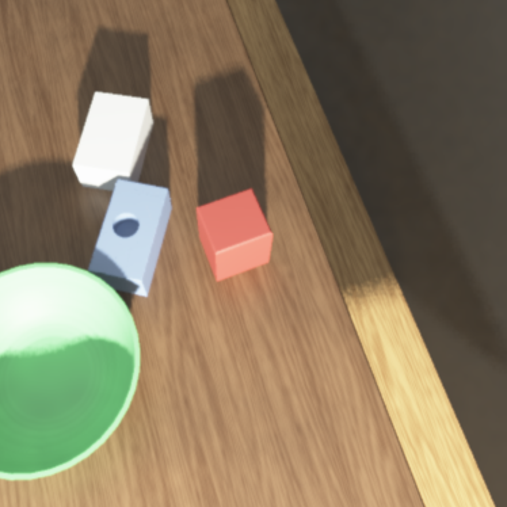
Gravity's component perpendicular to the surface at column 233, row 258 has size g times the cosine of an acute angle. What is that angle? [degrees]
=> 90
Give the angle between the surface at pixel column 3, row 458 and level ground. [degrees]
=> 61
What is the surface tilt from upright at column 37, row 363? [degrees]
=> 90
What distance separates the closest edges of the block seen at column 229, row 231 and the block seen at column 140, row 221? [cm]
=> 2.8
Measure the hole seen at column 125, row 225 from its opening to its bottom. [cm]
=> 1.5
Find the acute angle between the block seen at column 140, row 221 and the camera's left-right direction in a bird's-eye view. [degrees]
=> 79
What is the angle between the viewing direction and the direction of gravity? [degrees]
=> 21
